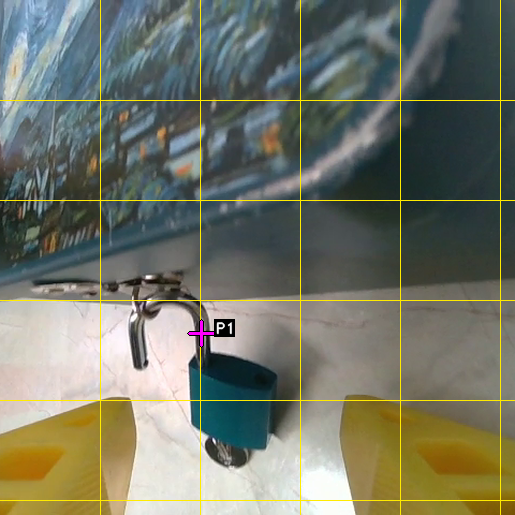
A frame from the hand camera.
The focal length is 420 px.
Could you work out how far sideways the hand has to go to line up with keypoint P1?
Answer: That's 0.9 cm left.
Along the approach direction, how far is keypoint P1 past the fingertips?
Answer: It's 2.4 cm.
